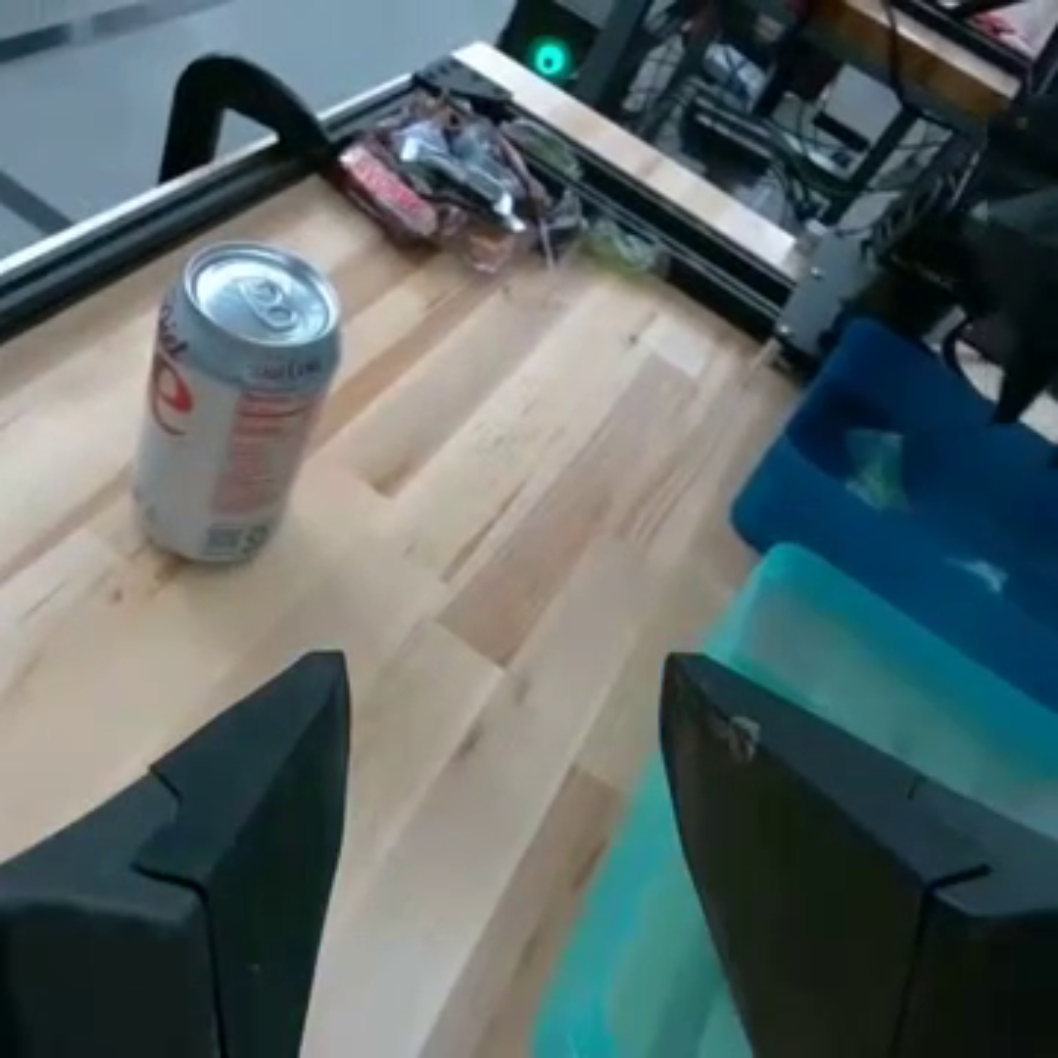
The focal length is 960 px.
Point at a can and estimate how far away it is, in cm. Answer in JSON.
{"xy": [242, 365], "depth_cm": 32.0}
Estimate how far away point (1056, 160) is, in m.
0.529
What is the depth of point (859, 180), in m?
2.592
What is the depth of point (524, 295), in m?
0.612
